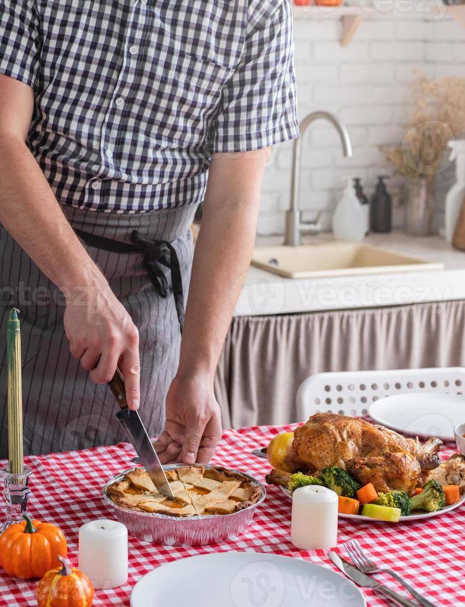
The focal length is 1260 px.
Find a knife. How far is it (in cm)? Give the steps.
Pixel: (139, 436)
Edge pixels: (113, 376), (170, 497)
Size in the image = √((170 - 113)² + (497 - 376)²) = 134 px
Real size ≈ 19.7 cm
Depth = focal length · real size / size in the image = 1260 · 19.7 / 134 = 185.2 cm
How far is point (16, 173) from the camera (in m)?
2.01
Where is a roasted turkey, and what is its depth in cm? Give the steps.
Pixel: (363, 451)
Edge pixels: (294, 436), (438, 465)
Size in the image = √((438 - 294)² + (465 - 436)²) = 147 px
Real size ≈ 22.1 cm
Depth = focal length · real size / size in the image = 1260 · 22.1 / 147 = 189.4 cm
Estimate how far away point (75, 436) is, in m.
2.44
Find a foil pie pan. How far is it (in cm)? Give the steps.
Pixel: (184, 524)
Edge pixels: (117, 518), (251, 521)
Size in the image = √((251 - 117)² + (521 - 518)²) = 134 px
Real size ≈ 18.4 cm
Depth = focal length · real size / size in the image = 1260 · 18.4 / 134 = 173.0 cm
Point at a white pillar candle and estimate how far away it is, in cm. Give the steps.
Pixel: (104, 552)
Edge pixels: (100, 519), (108, 588)
Size in the image = √((108 - 100)² + (588 - 519)²) = 69 px
Real size ≈ 9.0 cm
Depth = focal length · real size / size in the image = 1260 · 9.0 / 69 = 164.3 cm
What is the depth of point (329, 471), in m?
1.86
